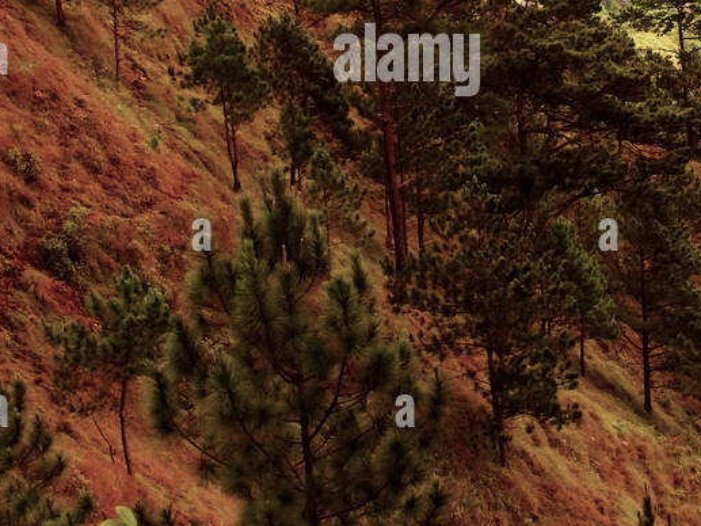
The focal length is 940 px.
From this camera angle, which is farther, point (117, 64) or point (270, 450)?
point (117, 64)

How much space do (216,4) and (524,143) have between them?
75.8 ft

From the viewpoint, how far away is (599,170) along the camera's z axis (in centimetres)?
2798

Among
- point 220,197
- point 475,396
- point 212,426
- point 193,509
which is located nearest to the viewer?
point 212,426

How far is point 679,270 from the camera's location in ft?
110

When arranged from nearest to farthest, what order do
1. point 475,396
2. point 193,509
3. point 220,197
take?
point 193,509 → point 475,396 → point 220,197

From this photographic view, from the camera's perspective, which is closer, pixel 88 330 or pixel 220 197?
pixel 88 330

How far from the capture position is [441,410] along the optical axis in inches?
486

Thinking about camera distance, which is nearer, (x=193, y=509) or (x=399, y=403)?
(x=399, y=403)

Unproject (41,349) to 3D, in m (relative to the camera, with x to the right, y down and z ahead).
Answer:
(-7.39, 1.95, 23.67)

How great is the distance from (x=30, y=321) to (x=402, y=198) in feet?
35.1

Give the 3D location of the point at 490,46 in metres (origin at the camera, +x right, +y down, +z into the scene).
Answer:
(4.11, -6.36, 26.84)

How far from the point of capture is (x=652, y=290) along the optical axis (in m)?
33.7

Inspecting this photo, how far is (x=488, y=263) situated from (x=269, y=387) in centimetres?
1235

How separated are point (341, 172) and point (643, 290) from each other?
12.7m

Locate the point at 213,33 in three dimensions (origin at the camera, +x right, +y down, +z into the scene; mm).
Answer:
(-4323, -7303, 29321)

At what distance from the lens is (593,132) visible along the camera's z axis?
2866 cm

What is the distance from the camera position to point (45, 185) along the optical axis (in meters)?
28.6

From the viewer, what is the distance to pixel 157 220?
2943cm

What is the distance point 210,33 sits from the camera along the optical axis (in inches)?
1159

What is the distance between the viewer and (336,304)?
10.2 metres

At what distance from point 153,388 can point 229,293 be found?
1.37 metres

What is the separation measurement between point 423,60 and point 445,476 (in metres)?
10.9
